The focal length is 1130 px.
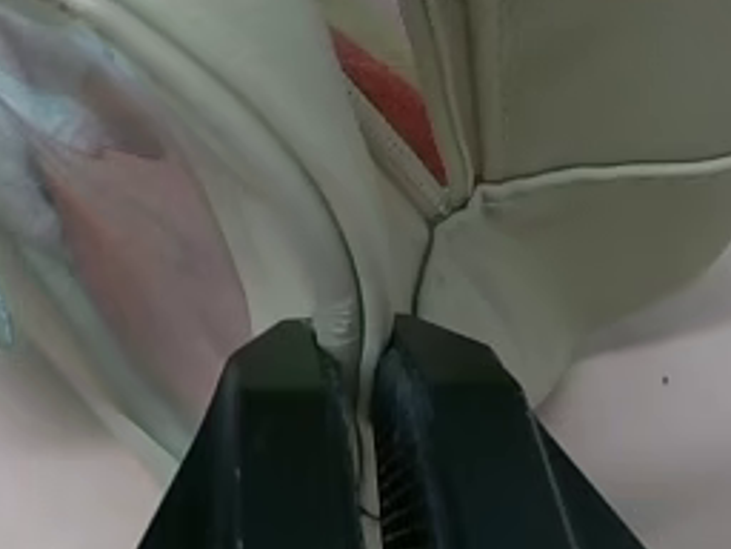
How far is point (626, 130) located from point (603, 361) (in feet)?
0.374

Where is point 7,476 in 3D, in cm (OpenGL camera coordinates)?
(-6.6, -3.7, -20.1)

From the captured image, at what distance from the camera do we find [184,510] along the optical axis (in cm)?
7.3

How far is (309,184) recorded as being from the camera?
0.085 meters

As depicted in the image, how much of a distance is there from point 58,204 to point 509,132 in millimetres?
69

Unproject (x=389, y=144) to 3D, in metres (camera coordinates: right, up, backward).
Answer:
(0.002, 0.012, -0.105)

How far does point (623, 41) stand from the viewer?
0.110 meters

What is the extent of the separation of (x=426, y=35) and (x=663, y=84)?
2.6cm

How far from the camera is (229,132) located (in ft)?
0.270

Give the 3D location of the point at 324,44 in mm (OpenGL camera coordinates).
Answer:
(-3, 17, -85)

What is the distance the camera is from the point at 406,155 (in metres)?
0.109

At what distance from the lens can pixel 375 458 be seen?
89mm

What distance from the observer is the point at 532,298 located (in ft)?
0.466

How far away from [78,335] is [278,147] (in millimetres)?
87

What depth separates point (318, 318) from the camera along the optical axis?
0.296ft

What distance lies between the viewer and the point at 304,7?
0.271 feet
